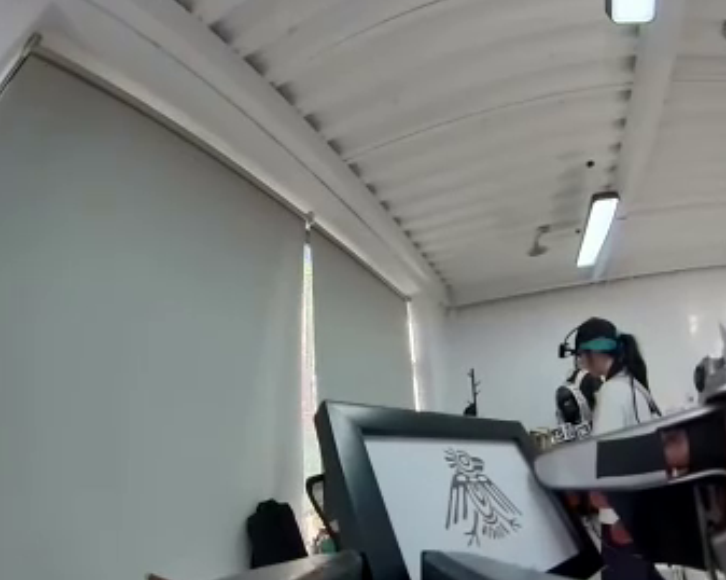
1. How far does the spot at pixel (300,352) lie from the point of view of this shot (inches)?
around 76.6 inches
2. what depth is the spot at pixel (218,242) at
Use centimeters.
around 161.7 centimeters
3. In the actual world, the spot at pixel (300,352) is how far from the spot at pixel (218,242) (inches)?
around 30.5 inches
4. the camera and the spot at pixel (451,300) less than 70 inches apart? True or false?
false
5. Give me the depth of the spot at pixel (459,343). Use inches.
around 168.0 inches
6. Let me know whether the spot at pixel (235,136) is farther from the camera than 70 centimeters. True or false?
true
